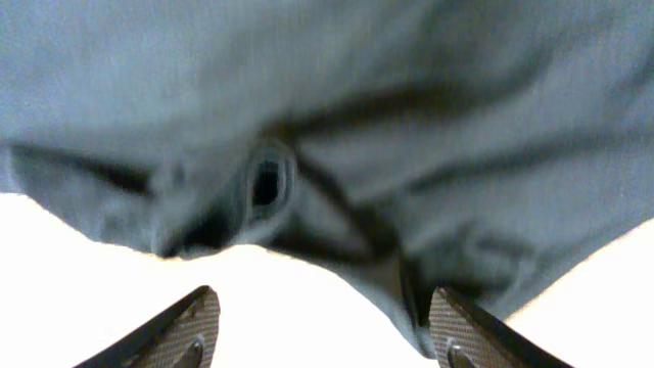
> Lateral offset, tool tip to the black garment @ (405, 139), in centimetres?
For the black garment @ (405, 139): 3.7 centimetres to the right.
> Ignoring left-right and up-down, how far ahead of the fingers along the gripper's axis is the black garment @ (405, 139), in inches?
The black garment @ (405, 139): 3.0 inches.
